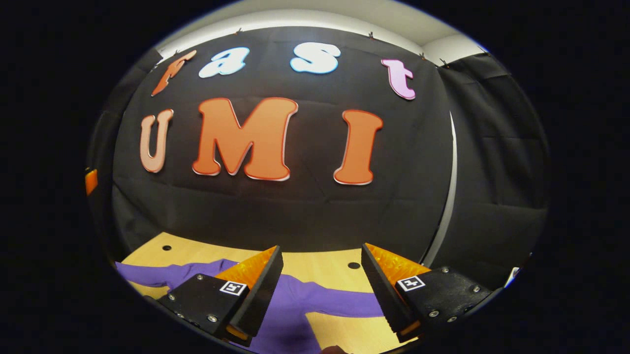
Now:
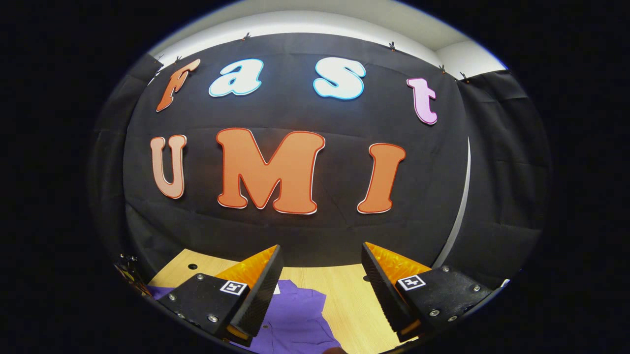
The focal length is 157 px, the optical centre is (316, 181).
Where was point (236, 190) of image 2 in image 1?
[211, 155]
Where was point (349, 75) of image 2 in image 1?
[324, 55]
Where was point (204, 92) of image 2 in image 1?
[195, 75]
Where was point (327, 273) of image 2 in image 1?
[306, 257]
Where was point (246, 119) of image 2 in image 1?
[227, 93]
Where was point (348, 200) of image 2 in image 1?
[323, 167]
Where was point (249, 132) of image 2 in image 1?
[228, 101]
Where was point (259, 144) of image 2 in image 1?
[235, 110]
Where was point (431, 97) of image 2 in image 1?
[408, 76]
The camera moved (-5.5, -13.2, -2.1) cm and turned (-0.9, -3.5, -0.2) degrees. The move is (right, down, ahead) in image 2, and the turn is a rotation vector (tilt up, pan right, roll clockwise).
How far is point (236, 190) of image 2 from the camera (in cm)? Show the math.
In image 1: (211, 155)
Lens distortion: too large to triangulate
Depth by eye ≈ 46.4 cm
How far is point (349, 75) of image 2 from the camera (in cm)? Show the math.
In image 1: (324, 55)
Lens distortion: too large to triangulate
Depth by eye ≈ 41.6 cm
